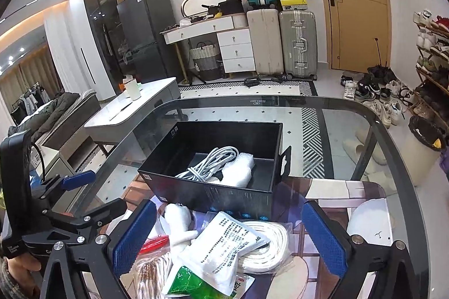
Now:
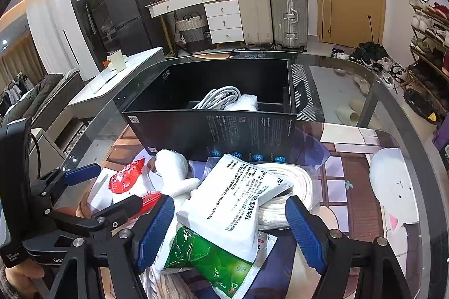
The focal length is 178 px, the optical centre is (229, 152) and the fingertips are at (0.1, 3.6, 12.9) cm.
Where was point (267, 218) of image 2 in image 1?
[245, 265]
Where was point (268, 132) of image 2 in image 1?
[251, 201]
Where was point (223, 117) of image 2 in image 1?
[216, 189]
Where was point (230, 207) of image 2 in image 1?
[218, 255]
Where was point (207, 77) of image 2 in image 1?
[210, 135]
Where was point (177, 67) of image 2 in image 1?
[184, 124]
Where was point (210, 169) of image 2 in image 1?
[207, 222]
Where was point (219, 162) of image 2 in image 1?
[215, 218]
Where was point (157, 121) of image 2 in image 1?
[167, 182]
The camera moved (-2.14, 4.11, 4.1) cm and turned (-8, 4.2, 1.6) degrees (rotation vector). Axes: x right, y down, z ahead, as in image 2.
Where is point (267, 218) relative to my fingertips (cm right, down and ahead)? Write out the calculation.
In image 1: (245, 265)
Lens distortion: noticeable, but triangulation still works here
Corrected for the turn = (245, 265) rotated by (8, -4.2, -1.6) degrees = (234, 232)
Disparity in x = 234 - 267 = -33 px
Pixels from centre = 234 - 229 = 5 px
Depth = (focal length × move right - pixels from centre × move ahead) / disparity = (178 × (-2.14) - 5 × 4.1) / (-33) = (-380.92 - 20.5) / (-33) = -401.42 / (-33) = 12.2 cm
Right of the camera ≈ 2.7 cm
Down from the camera ≈ 4.8 cm
From the fingertips = (right, down, depth) - fingertips = (2.7, 4.8, 12.2) - (0.1, 3.6, 12.9) = (2.6, 1.2, -0.7) cm
Between the fingers? maybe
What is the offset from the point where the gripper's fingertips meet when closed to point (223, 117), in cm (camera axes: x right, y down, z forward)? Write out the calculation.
In image 1: (216, 189)
Lens distortion: small
Corrected for the turn = (216, 189) rotated by (8, -4.2, -1.6) degrees = (204, 164)
Disparity in y = 164 - 117 = 47 px
Pixels from centre = 164 - 152 = 12 px
Depth = (focal length × move down - pixels from centre × move ahead) / disparity = (178 × 4.11 - 12 × 4.1) / 47 = (731.58 - 49.2) / 47 = 682.38 / 47 = 14.5 cm
Right of the camera = (x - centre x) × depth / focal length = (223 - 229) × 14.5 / 178 = -0.5 cm
Down from the camera = (y - centre y) × depth / focal length = (117 - 152) × 14.5 / 178 = -2.9 cm
From the fingertips = (right, down, depth) - fingertips = (-0.5, -2.9, 14.5) - (0.1, 3.6, 12.9) = (-0.6, -6.5, 1.6) cm
Between the fingers? no
